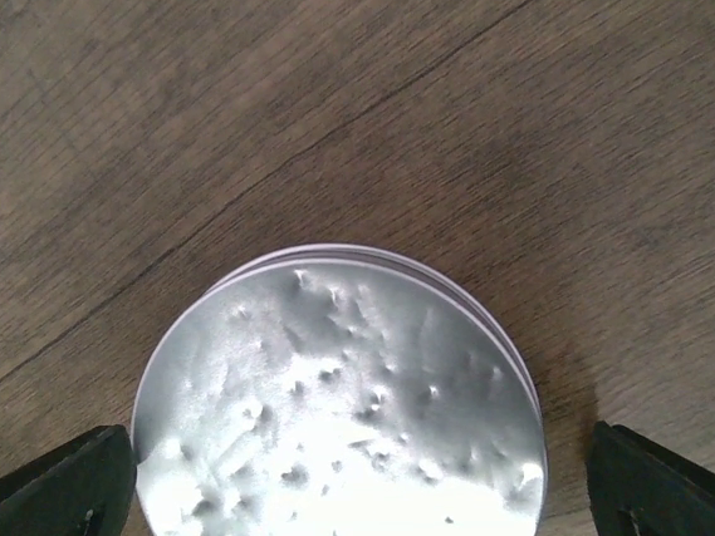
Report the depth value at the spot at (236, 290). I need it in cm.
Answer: 8.2 cm
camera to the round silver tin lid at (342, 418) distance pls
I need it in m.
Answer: 0.082 m
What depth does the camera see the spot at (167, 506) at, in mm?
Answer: 90 mm
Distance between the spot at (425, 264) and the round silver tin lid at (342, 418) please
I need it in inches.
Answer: 1.4 in
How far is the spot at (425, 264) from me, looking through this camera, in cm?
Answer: 10.0 cm
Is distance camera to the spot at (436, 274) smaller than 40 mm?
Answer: no
